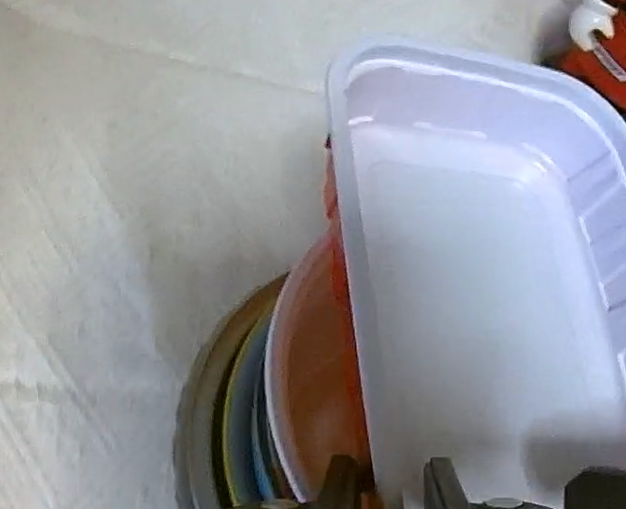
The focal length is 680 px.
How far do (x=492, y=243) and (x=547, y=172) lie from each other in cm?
3.8

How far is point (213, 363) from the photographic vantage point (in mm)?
238

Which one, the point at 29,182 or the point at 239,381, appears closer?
the point at 239,381

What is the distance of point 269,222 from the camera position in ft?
1.136

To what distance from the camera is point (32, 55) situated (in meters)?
0.313

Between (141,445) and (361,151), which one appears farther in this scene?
(141,445)

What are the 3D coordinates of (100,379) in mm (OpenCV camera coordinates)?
(-91, 51, 276)

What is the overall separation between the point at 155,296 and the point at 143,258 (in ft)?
0.065

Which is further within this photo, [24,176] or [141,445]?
[24,176]

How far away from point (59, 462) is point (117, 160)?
145 mm

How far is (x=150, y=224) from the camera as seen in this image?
31.8cm

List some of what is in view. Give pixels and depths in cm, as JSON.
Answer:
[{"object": "white tray", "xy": [506, 275], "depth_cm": 20.3}]

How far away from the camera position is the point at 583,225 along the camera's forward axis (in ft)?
0.705

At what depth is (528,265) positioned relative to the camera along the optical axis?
20.7 cm

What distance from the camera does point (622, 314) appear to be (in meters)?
0.199

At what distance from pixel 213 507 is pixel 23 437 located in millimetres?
95

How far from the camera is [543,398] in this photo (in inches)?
7.54

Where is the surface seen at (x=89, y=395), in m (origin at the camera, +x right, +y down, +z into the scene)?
(-0.095, 0.057, 0.270)
